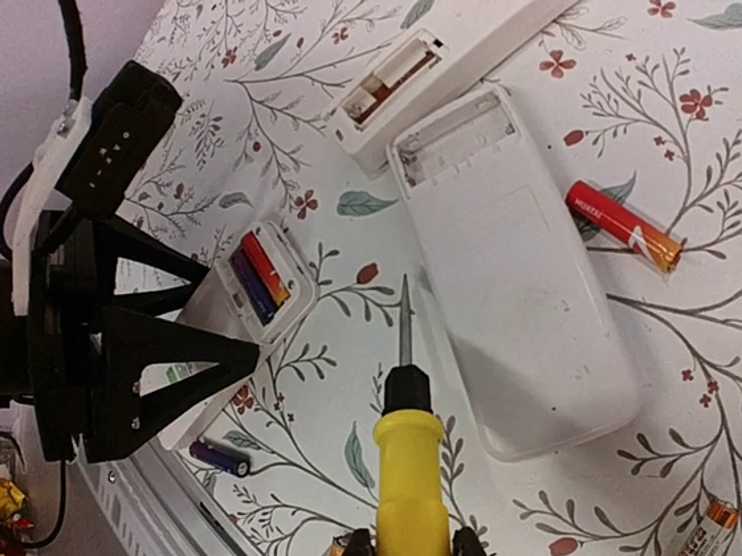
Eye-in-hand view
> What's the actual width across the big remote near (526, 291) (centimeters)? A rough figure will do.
5 cm
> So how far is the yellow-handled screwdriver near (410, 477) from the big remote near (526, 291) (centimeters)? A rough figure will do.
7 cm
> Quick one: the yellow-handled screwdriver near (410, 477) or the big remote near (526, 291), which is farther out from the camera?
the big remote
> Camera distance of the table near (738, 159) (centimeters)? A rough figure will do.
12 cm
